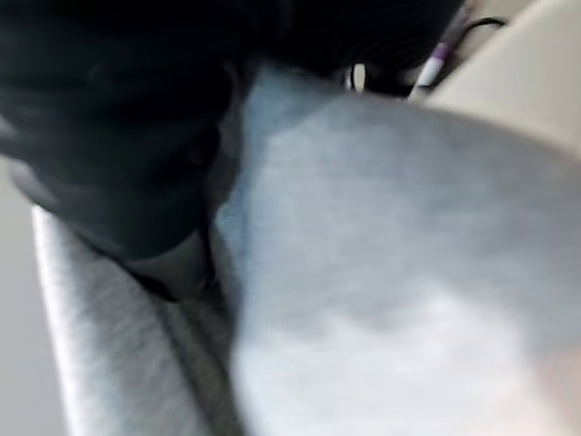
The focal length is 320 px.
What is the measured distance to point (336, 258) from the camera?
71 millimetres

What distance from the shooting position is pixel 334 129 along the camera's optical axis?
7.5 cm

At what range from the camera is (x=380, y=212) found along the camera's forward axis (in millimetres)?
70

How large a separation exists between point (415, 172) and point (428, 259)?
1.8 centimetres

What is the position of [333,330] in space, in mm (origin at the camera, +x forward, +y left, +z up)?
(68, -9, -24)

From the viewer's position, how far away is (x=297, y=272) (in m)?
0.07

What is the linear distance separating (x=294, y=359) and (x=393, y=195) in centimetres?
4.1

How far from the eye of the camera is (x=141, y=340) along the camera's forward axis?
74 millimetres

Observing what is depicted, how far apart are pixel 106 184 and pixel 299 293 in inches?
1.87

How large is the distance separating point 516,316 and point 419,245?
20mm

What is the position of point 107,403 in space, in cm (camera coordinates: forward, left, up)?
(6.4, 3.8, -3.8)

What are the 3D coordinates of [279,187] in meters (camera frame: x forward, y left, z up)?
(0.077, 0.003, 0.007)

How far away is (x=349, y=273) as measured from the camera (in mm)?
70

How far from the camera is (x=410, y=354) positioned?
63 mm

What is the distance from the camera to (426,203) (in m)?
0.07

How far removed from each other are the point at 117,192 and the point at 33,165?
0.052ft

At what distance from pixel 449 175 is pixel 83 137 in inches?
2.80

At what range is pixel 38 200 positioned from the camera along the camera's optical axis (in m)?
0.07
